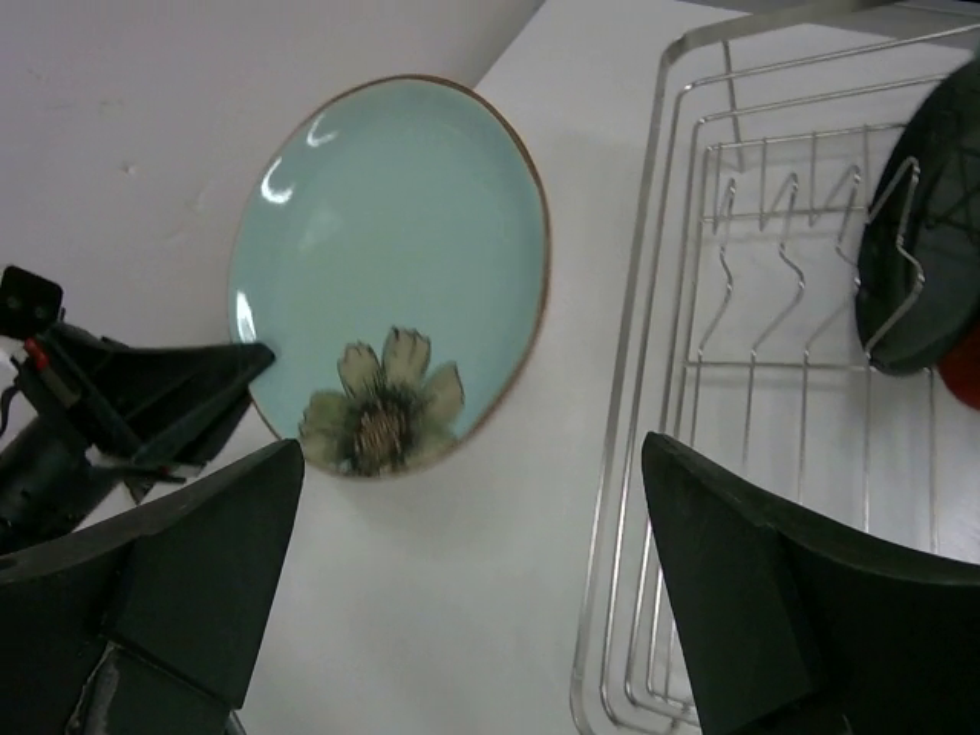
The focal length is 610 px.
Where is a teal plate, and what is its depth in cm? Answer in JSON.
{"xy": [389, 261], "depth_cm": 29.1}
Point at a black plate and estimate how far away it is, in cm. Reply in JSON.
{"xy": [927, 245], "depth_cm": 27.9}
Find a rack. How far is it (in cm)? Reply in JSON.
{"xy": [721, 383], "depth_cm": 38.7}
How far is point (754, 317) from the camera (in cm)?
39.3
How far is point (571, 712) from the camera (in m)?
0.35
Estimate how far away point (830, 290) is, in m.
0.38
